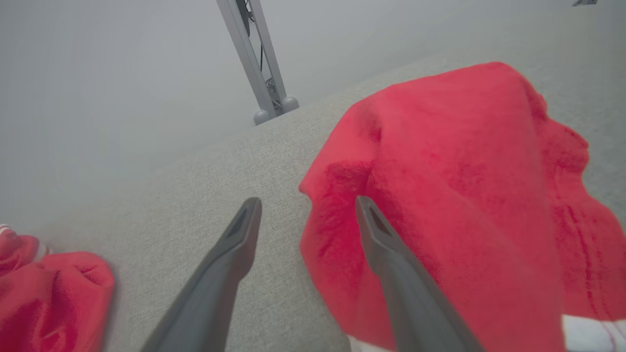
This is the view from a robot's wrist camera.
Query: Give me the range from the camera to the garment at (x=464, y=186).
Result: 106mm
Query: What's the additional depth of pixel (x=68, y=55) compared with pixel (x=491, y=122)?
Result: 259mm
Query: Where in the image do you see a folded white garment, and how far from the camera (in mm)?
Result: I can't see the folded white garment here.
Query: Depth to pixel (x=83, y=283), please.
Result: 168mm
